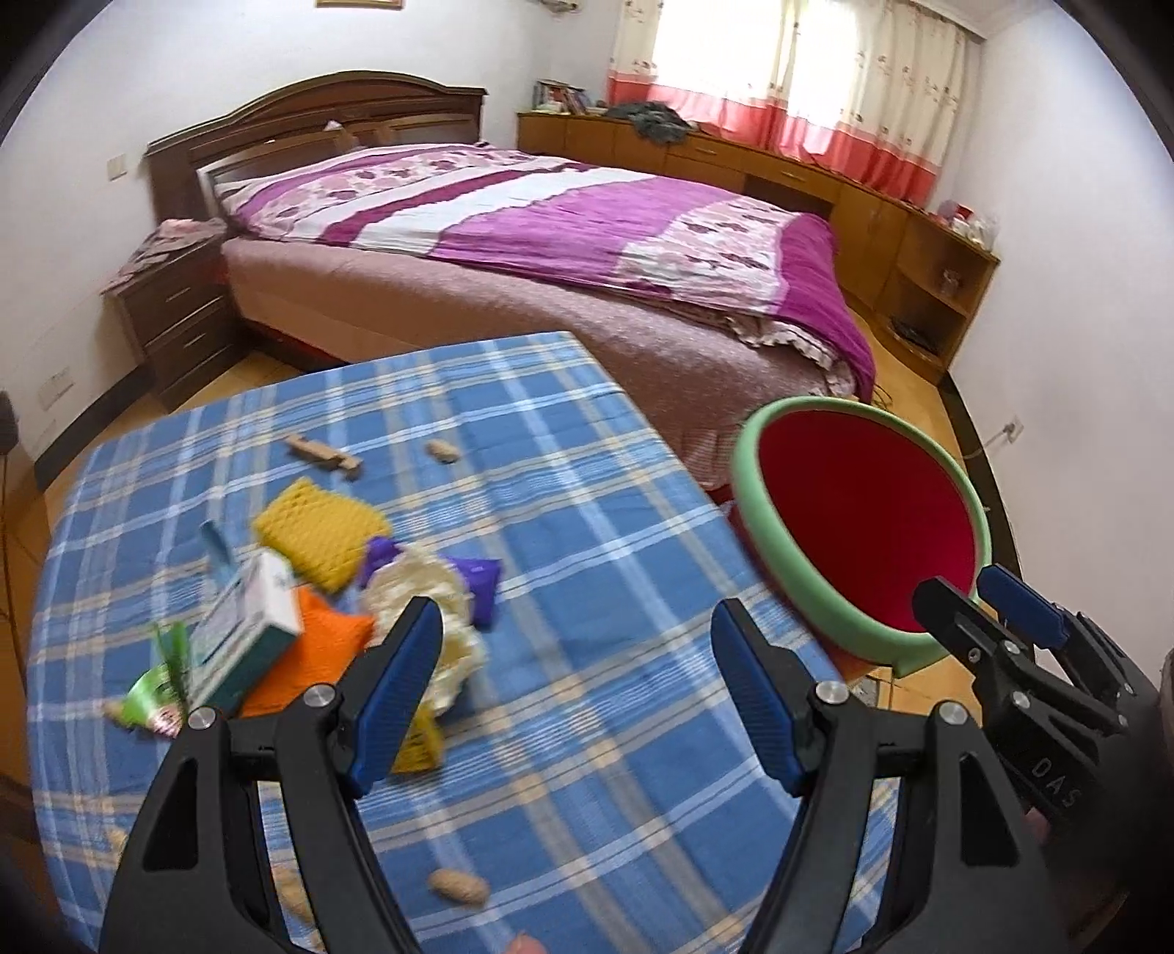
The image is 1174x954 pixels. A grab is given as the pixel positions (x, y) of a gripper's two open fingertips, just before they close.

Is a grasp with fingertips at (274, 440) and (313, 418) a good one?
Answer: No

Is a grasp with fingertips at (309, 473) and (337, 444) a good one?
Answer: Yes

